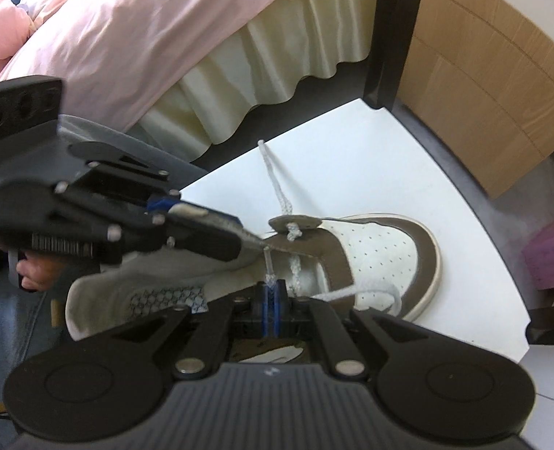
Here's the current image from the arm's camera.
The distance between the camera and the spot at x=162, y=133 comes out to 19.3 inches.
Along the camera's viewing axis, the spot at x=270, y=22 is 16.1 inches out.
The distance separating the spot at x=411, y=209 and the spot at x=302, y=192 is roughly 4.2 inches.
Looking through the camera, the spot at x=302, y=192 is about 10.2 inches away.
